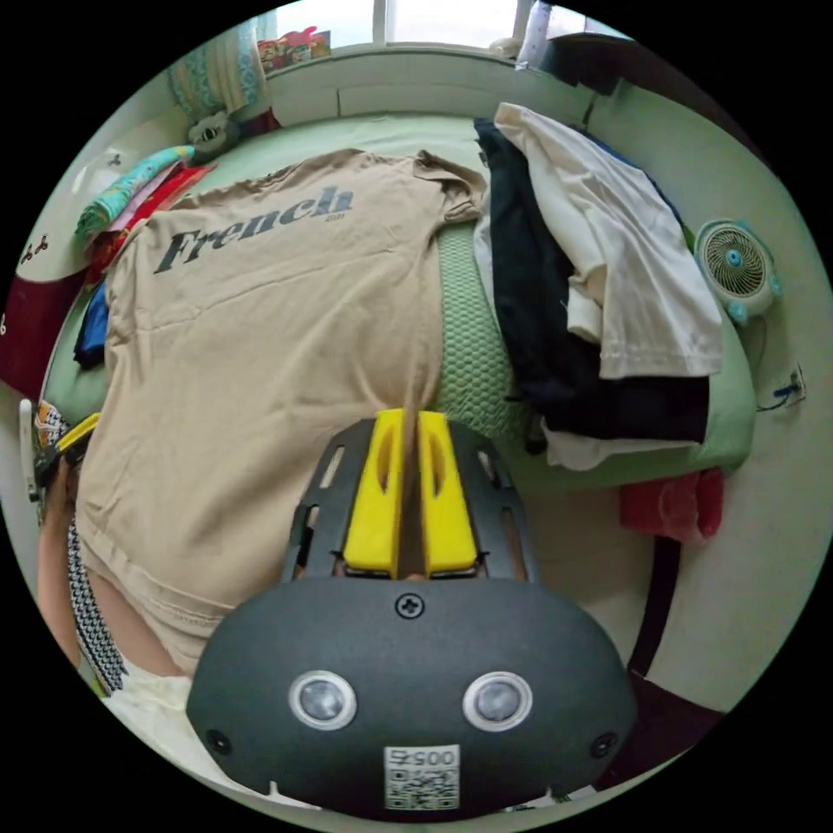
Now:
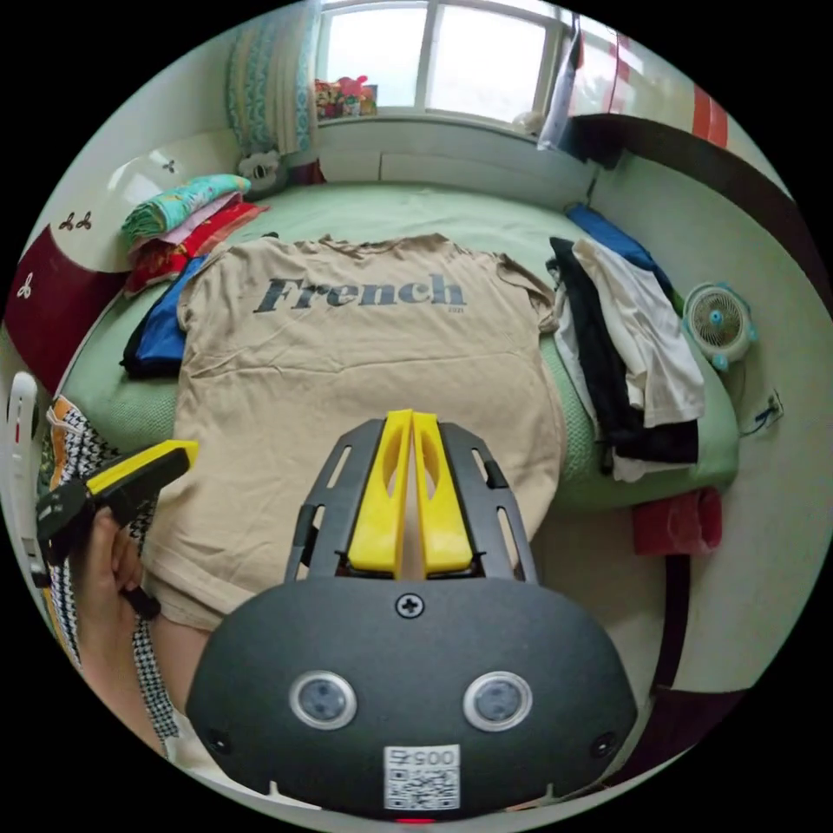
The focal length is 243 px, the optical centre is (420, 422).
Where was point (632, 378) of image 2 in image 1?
[580, 282]
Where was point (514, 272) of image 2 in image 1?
[437, 168]
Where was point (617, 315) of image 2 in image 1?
[556, 186]
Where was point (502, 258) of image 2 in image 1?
[421, 155]
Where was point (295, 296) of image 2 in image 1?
[189, 249]
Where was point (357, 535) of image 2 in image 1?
moved
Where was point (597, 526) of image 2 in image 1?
[575, 490]
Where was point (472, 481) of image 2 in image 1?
moved
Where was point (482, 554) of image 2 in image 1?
on the gripper
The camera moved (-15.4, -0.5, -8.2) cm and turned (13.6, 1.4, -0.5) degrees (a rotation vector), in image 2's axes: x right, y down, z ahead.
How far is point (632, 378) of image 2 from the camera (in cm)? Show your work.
In image 1: (580, 282)
Lens distortion: too large to triangulate
Depth ≈ 21.6 cm
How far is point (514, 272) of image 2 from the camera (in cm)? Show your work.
In image 1: (437, 168)
Lens distortion: too large to triangulate
Depth ≈ 39.2 cm
